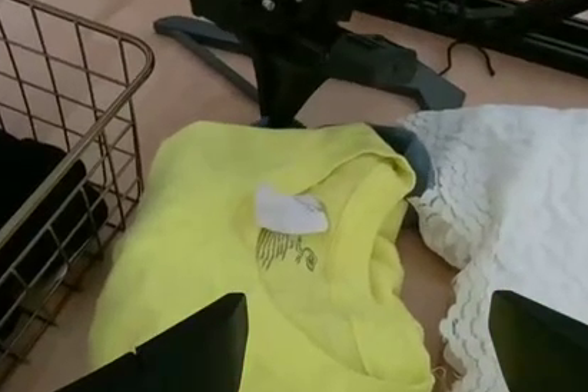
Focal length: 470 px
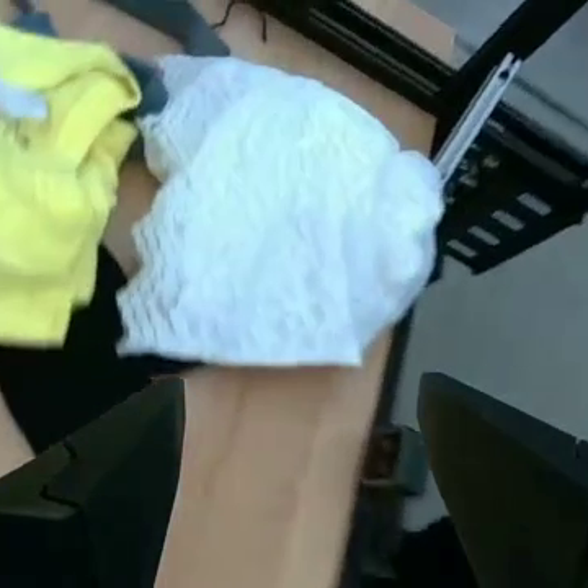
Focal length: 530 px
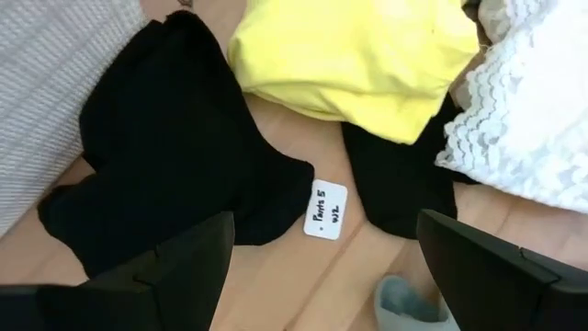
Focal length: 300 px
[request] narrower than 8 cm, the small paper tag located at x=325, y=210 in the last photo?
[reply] Yes.
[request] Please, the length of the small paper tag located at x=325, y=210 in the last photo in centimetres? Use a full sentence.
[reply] The maximum extent of the small paper tag located at x=325, y=210 in the last photo is roughly 5.2 cm.
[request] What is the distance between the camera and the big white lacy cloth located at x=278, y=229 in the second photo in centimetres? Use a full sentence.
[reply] The z-distance from the camera to the big white lacy cloth located at x=278, y=229 in the second photo is 39.8 cm.
